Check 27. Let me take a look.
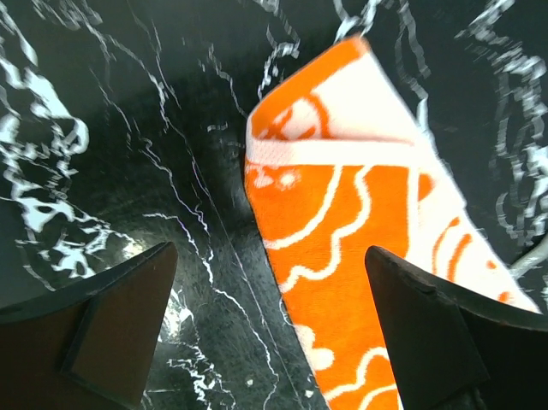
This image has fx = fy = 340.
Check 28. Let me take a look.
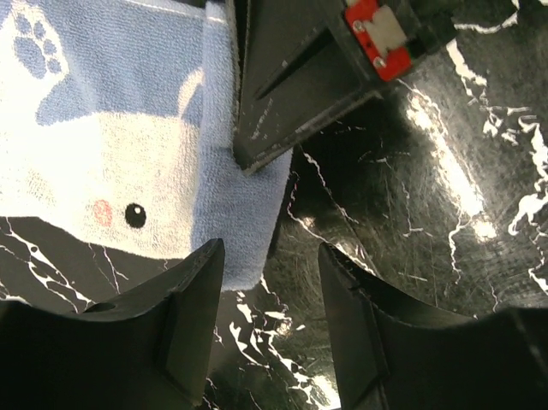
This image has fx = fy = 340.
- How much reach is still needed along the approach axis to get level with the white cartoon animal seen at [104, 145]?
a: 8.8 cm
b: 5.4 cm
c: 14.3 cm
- b
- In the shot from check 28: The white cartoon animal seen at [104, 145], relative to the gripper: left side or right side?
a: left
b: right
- a
